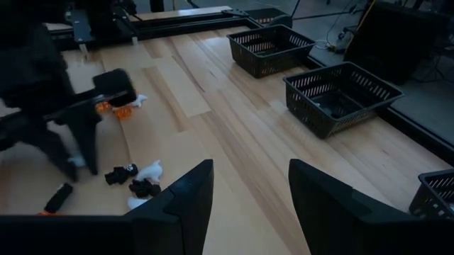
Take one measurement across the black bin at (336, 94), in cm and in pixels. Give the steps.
Physical size ~ 16.4 cm
Edge pixels: (290, 111), (390, 85)
Size in the image = sqrt((390 - 290)**2 + (111 - 85)**2) = 103 px
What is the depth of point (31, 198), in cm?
24.4
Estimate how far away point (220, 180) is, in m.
0.278
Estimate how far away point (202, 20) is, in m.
0.634
